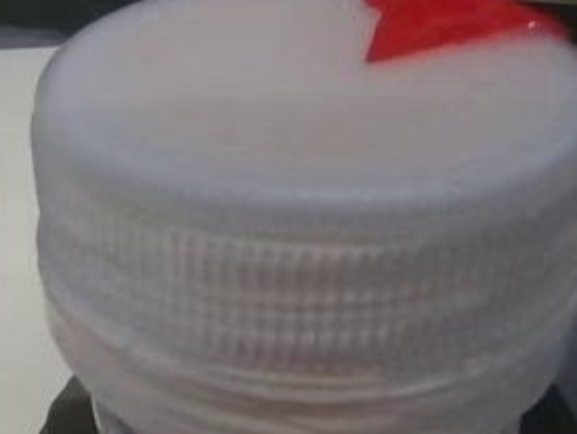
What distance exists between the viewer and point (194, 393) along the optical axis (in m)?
0.050

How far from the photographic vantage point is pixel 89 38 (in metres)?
0.060

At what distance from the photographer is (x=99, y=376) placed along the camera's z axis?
54mm

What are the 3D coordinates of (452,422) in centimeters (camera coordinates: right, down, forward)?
(1.0, 1.3, 5.3)

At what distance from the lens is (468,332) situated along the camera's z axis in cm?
5.1

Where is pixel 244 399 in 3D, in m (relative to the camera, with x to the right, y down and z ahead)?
(-0.003, 0.011, 0.050)

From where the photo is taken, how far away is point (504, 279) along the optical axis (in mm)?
51

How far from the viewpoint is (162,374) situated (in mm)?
51

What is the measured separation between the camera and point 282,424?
50 millimetres

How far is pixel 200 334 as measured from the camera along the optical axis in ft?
0.161

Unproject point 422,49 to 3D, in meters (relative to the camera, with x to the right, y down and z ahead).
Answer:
(0.009, -0.012, 0.061)

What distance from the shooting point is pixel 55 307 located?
0.055 metres
